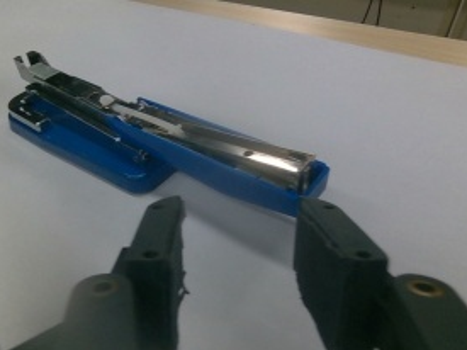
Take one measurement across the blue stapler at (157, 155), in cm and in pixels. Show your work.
Real span ≈ 4.4 cm
Edges: (144, 191), (175, 110)
Span in pixels = √((175 − 144)² + (191 − 110)²) = 87 px
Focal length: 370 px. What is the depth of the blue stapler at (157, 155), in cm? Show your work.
Distance = focal length × real span / span in pixels = 370 × 4.4 / 87 = 18.7 cm
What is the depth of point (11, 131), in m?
0.249
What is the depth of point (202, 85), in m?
0.271
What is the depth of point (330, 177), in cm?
19.3
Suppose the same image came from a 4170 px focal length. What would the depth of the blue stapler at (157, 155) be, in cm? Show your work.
Distance = focal length × real span / span in pixels = 4170 × 4.4 / 87 = 210.9 cm
